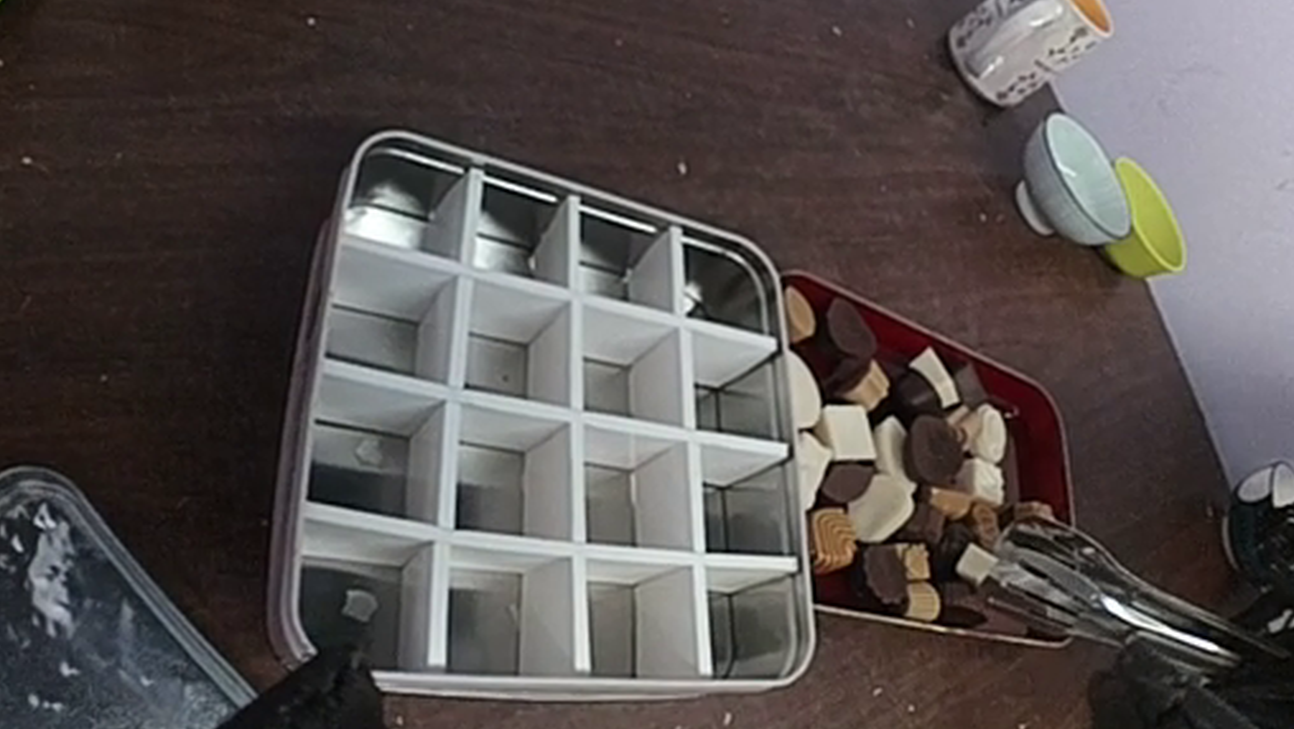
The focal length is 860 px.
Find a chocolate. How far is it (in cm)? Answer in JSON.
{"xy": [931, 439], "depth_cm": 41.1}
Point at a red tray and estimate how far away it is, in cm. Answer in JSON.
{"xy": [1040, 462], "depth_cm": 50.3}
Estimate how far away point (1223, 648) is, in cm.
36.0
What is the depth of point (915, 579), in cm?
38.7
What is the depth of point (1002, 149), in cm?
68.3
